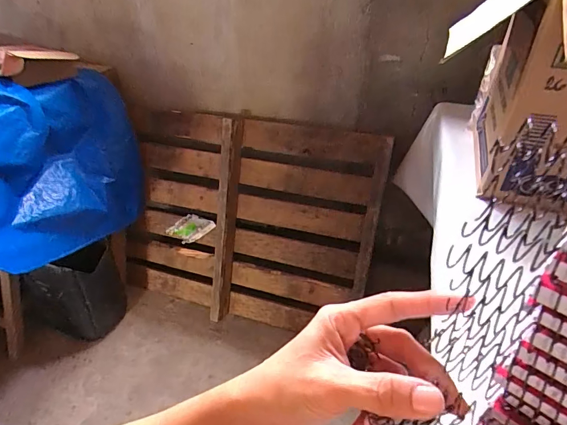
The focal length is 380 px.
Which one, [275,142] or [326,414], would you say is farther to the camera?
[275,142]

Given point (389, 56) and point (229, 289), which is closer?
point (389, 56)

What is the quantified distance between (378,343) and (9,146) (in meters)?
1.040

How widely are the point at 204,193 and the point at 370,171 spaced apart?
55.1 centimetres

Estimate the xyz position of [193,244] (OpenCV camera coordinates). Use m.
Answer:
(-0.327, 0.116, 1.344)

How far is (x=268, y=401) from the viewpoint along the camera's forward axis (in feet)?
0.725

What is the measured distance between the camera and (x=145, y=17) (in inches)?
44.40

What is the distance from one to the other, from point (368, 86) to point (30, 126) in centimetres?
94.3

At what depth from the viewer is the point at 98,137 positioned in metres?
1.125

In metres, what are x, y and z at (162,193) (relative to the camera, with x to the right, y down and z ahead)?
(-0.433, -0.069, 1.319)

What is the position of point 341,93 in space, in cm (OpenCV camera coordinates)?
(17.8, -37.1, 118.9)

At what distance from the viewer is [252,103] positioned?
4.153 feet

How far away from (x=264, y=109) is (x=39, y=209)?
2.464 feet

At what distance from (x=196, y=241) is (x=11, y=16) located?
3.144 feet

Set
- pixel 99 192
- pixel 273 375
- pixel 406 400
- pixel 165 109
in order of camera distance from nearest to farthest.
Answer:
1. pixel 406 400
2. pixel 273 375
3. pixel 99 192
4. pixel 165 109

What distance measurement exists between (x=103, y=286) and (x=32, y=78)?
30.94 inches

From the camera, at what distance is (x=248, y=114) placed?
1.225 metres

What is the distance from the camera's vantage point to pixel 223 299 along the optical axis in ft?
4.507

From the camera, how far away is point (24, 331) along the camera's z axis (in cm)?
120.6

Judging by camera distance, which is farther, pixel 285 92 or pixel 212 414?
pixel 285 92

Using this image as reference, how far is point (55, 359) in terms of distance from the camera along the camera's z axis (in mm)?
1179

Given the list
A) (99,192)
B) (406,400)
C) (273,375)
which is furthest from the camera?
(99,192)

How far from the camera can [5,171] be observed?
0.914 m
